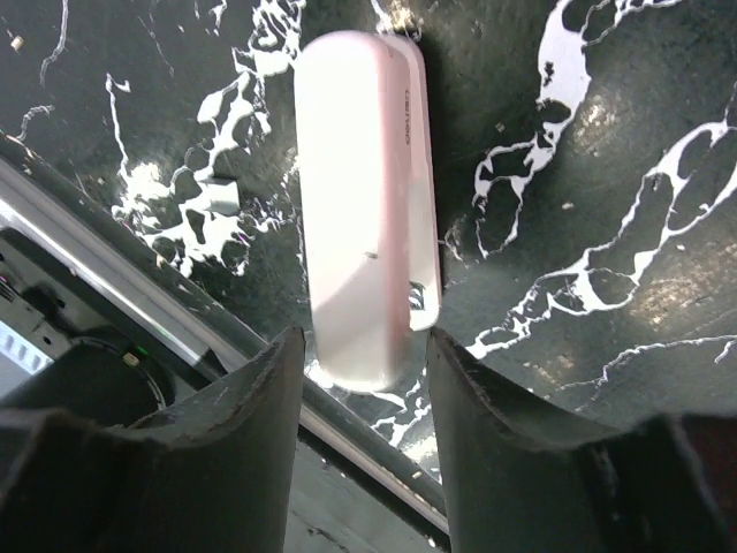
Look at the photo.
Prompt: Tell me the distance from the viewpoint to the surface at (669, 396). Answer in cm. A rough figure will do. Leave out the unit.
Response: 18

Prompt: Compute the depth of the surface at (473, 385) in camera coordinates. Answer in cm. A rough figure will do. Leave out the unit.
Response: 9

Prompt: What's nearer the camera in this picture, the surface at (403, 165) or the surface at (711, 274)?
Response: surface at (403, 165)

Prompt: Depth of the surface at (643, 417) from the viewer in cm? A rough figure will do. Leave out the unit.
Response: 19

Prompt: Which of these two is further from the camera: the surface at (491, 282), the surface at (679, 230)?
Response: surface at (491, 282)

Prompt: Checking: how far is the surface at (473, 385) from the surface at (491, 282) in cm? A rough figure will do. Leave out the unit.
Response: 9

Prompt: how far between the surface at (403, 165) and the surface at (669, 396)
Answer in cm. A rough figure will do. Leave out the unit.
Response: 14

